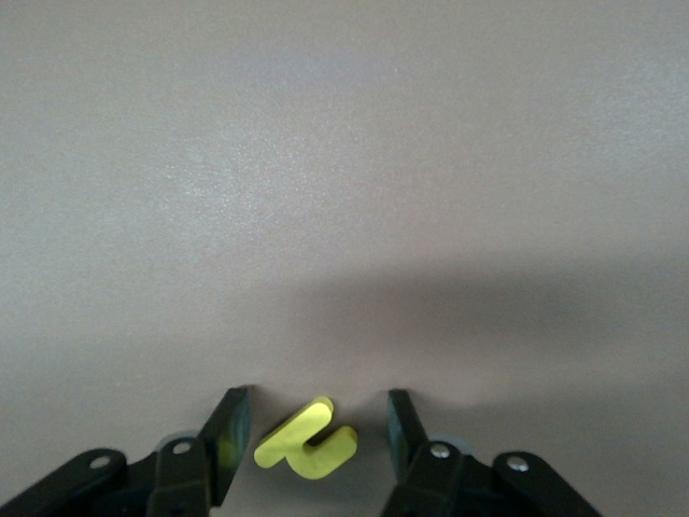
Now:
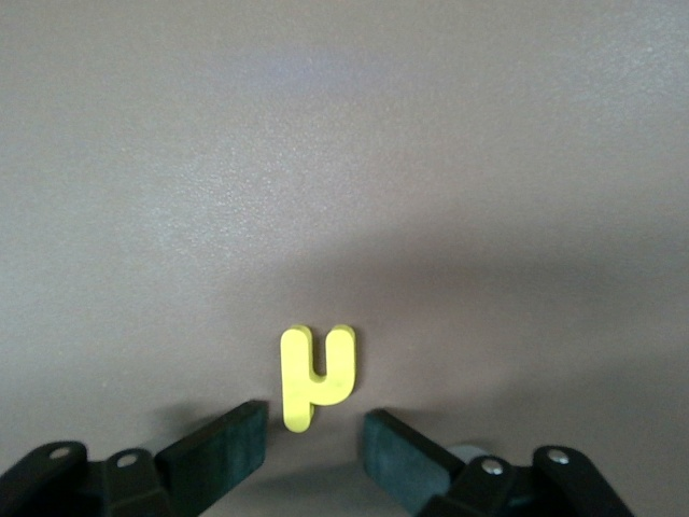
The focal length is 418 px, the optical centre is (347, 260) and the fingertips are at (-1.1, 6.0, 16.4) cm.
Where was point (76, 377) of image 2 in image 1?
[93, 374]
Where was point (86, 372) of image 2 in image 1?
[103, 370]
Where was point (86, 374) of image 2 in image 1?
[103, 372]
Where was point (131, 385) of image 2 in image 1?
[144, 386]
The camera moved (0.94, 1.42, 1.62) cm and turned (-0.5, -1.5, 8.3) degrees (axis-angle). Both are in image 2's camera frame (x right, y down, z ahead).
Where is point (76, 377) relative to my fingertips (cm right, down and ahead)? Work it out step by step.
Match in image 1: (93, 374)
Lens distortion: small
Without the rotation = (93, 374) rotated by (0.5, 1.5, -8.3) degrees = (127, 402)
Shift in x = 127 − 76 = 51 px
Pixels from centre = 127 − 347 = -220 px
Depth = (focal length × move right − pixels from centre × move ahead) / shift = (418 × 0.94 − (-220) × 1.62) / 51 = (392.92 − (-356.4)) / 51 = 749.32 / 51 = 14.7 cm
Right of the camera = (x − centre x) × depth / focal length = (76 − 347) × 14.7 / 418 = -9.5 cm
Down from the camera = (y − centre y) × depth / focal length = (377 − 260) × 14.7 / 418 = 4.1 cm
Offset = (right, down, depth) − fingertips = (-9.5, 4.1, 14.7) − (-1.1, 6.0, 16.4) = (-8.4, -1.9, -1.7) cm
Between the fingers? no
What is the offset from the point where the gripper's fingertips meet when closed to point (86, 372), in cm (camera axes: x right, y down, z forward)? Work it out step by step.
Match in image 1: (103, 370)
Lens distortion: small
Without the rotation = (103, 370) rotated by (0.5, 1.5, -8.3) degrees = (136, 397)
Shift in x = 136 − 86 = 50 px
Pixels from centre = 136 − 347 = -211 px
Depth = (focal length × move right − pixels from centre × move ahead) / shift = (418 × 0.94 − (-211) × 1.62) / 50 = (392.92 − (-341.82)) / 50 = 734.74 / 50 = 14.7 cm
Right of the camera = (x − centre x) × depth / focal length = (86 − 347) × 14.7 / 418 = -9.2 cm
Down from the camera = (y − centre y) × depth / focal length = (372 − 260) × 14.7 / 418 = 3.9 cm
Offset = (right, down, depth) − fingertips = (-9.2, 3.9, 14.7) − (-1.1, 6.0, 16.4) = (-8.1, -2.1, -1.7) cm
Between the fingers? no
